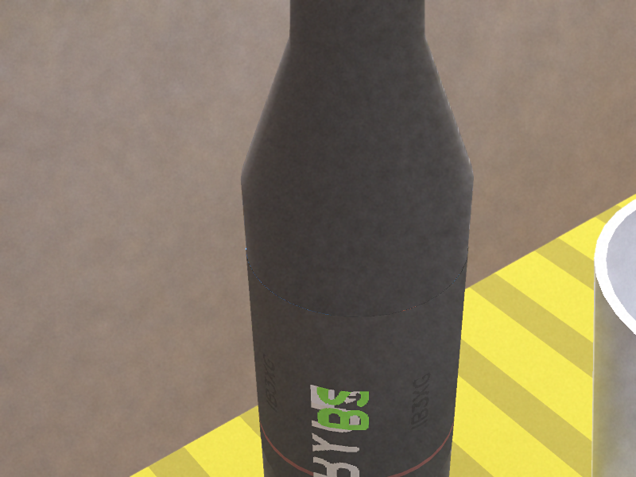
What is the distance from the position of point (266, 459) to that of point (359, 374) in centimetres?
6.4

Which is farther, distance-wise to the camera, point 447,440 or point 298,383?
point 447,440

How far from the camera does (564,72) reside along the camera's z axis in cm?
87.5

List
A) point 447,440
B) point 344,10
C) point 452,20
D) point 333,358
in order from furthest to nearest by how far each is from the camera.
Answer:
point 452,20, point 447,440, point 333,358, point 344,10

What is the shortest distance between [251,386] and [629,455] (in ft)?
1.769

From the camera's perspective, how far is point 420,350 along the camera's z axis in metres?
0.288

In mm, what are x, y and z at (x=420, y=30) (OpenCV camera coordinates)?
(23, -47, 251)

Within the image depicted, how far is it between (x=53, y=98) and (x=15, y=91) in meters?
0.023

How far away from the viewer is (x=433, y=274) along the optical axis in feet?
0.900

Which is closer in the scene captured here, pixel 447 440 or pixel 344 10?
pixel 344 10

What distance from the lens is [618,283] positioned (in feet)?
1.062

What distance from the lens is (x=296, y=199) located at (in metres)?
0.261

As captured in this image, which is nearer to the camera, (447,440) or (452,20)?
(447,440)

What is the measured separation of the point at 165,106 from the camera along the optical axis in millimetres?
643

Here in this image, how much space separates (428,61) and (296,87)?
3.1cm

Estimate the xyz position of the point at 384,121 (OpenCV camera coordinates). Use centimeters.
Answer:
(1.5, -2.7, 25.1)

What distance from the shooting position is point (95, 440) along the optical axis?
0.748 m

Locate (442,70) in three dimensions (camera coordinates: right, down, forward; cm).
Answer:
(8.9, -12.0, 78.1)

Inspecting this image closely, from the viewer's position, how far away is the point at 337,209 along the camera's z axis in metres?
0.258

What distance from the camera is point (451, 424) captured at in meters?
0.326

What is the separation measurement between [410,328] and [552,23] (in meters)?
0.603

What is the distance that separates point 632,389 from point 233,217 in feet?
1.507

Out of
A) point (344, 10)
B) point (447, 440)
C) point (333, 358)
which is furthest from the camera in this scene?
point (447, 440)
